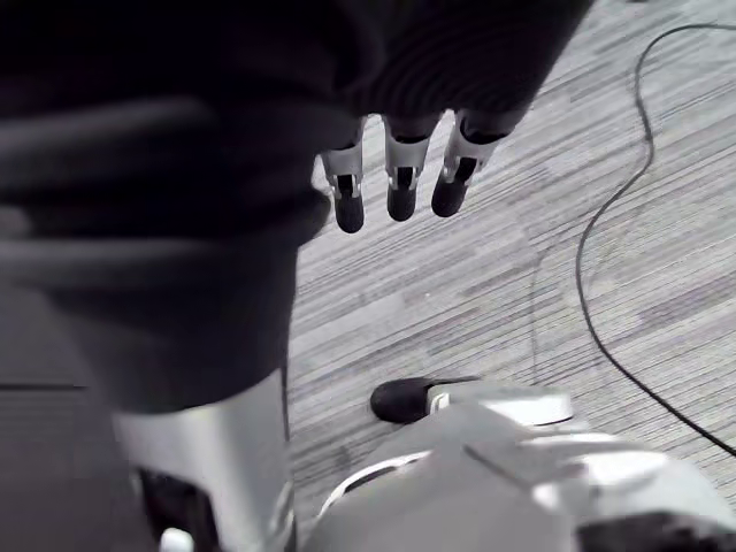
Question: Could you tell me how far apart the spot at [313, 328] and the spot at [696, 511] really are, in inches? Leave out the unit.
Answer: 24.4

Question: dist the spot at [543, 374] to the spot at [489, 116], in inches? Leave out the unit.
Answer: 22.4

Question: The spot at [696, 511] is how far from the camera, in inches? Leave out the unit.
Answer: 3.7

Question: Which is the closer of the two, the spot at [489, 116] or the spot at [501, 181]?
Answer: spot at [489, 116]

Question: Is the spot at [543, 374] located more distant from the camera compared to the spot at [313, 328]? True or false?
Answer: false

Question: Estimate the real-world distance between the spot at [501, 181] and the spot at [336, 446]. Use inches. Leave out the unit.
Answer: 22.6

